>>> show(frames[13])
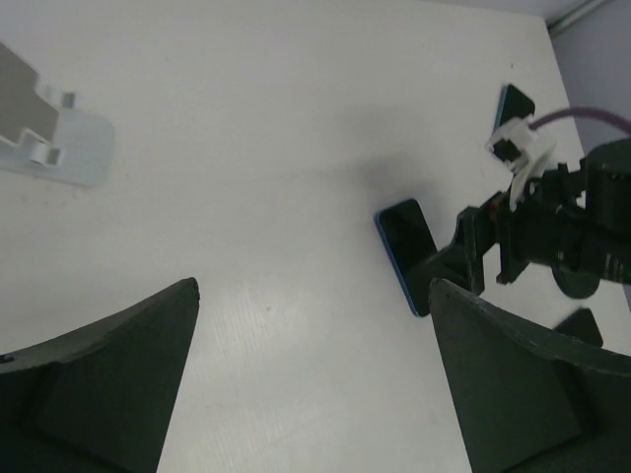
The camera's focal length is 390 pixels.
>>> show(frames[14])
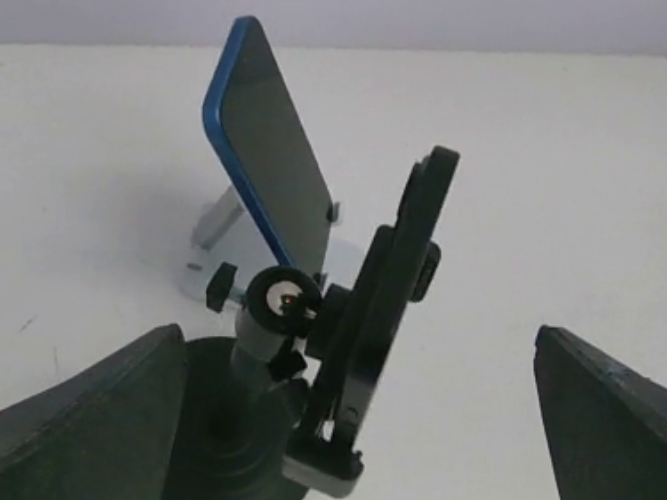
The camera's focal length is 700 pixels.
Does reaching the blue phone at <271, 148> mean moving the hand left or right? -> Left.
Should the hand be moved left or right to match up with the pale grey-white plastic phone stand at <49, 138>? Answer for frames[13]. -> Left.
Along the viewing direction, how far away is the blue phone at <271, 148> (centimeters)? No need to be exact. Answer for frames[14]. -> Approx. 32 cm.
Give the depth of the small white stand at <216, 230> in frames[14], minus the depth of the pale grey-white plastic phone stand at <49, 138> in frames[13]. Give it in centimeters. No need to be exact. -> 10 cm.
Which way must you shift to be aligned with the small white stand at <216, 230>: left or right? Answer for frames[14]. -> Left.
